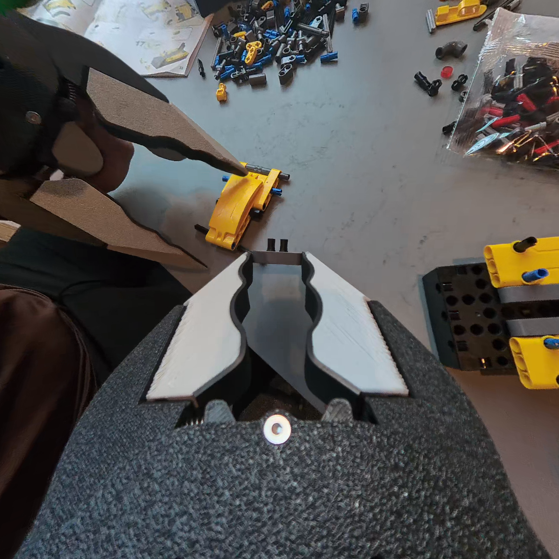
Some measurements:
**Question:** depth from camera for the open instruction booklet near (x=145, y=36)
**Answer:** Roughly 280 millimeters.

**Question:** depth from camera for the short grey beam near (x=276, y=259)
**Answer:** Roughly 147 millimeters.

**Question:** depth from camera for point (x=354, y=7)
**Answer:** Roughly 230 millimeters.

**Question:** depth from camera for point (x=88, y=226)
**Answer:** Roughly 138 millimeters.

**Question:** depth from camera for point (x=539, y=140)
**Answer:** Roughly 156 millimeters.

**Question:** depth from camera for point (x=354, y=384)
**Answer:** Roughly 65 millimeters.

